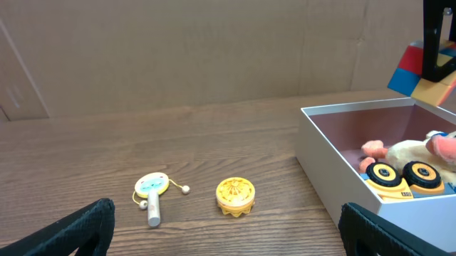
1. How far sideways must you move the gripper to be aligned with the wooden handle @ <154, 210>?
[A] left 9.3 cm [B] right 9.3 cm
A
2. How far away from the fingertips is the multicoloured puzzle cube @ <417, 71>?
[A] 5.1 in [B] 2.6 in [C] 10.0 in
C
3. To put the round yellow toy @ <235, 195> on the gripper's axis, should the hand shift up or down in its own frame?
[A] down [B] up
A
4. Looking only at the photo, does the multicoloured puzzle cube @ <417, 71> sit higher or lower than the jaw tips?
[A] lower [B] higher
B
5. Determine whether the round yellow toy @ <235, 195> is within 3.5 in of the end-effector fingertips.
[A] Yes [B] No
B
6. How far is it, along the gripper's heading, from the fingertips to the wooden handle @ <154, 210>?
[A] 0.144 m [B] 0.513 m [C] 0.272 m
A
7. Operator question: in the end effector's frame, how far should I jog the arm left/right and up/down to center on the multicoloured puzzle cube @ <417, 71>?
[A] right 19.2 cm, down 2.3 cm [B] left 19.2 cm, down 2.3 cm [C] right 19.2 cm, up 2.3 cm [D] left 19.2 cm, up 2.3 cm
C
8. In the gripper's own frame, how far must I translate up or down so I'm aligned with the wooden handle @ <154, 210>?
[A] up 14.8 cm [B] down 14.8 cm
B
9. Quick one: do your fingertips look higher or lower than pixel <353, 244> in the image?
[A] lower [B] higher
B
